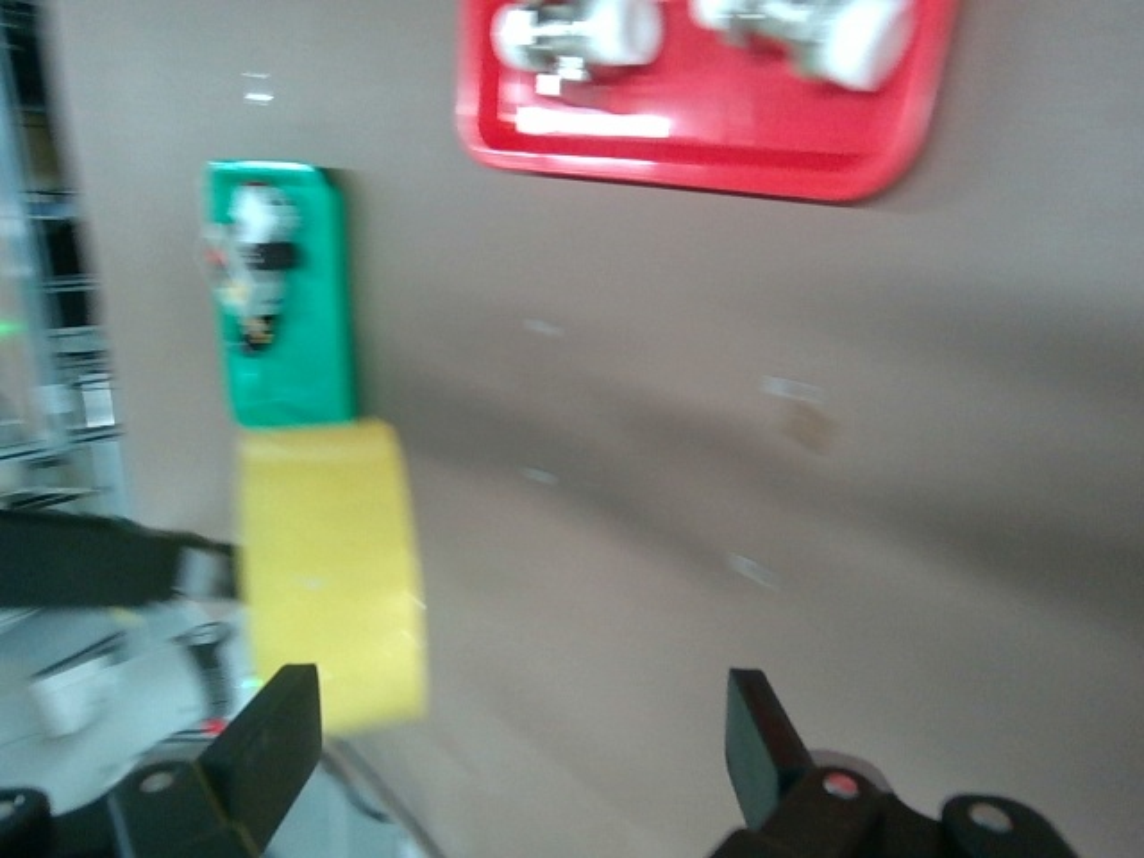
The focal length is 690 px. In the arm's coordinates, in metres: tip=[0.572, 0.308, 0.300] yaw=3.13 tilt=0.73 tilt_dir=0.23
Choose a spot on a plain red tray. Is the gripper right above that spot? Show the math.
Plain red tray: at (717, 117)
Going straight down, the gripper lands at: (910, 421)
Error right in the image ≈ -0.127 m
Error up in the image ≈ 0.171 m
Image right, in the arm's axes = (cos(yaw), sin(yaw)) = (cos(3.13), sin(3.13)) = (-1.000, 0.012)
Image up, in the arm's axes = (-sin(yaw), cos(yaw)) = (-0.012, -1.000)
Move = error right * image right + error up * image up = -0.127 * (-1.000, 0.012) + 0.171 * (-0.012, -1.000) = (0.125, -0.173) m
Goal = tip + move = (0.572, 0.308) + (0.125, -0.173) = (0.697, 0.135) m
Length of the move = sqrt(0.125^2 + (-0.173)^2) = 0.213 m
Lined up (within 0.02 m)? 0.213 >= 0.02, so no
